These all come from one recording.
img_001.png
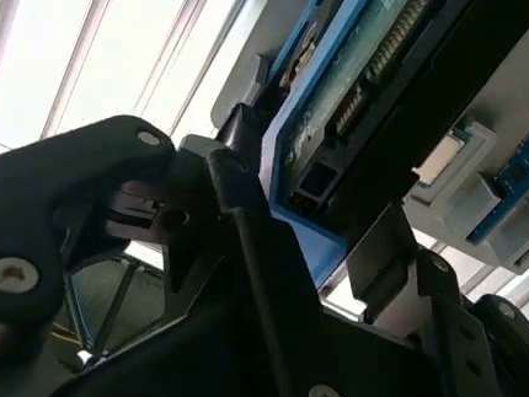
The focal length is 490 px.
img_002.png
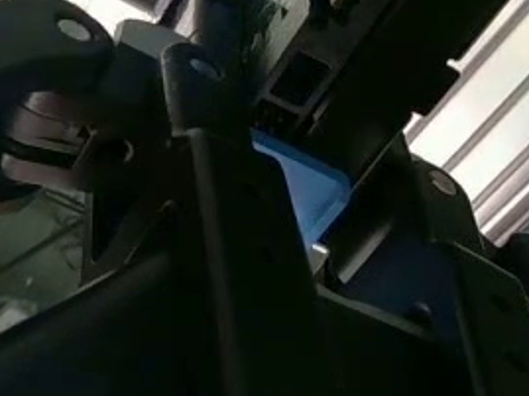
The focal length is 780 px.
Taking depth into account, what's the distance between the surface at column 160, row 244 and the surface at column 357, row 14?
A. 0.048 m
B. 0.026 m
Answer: A
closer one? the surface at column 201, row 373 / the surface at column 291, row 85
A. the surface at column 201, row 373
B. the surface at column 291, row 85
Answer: A
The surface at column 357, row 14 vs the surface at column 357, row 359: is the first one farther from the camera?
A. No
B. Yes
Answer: B
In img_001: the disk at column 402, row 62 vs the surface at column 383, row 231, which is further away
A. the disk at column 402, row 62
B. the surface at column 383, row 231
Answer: B
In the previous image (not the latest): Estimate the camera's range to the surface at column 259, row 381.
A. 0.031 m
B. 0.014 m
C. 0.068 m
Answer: C
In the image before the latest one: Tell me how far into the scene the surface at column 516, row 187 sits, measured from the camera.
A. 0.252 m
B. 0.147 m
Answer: A
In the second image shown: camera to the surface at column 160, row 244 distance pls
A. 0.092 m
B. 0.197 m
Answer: A
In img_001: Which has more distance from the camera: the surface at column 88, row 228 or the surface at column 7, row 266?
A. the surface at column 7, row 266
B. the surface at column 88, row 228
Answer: B
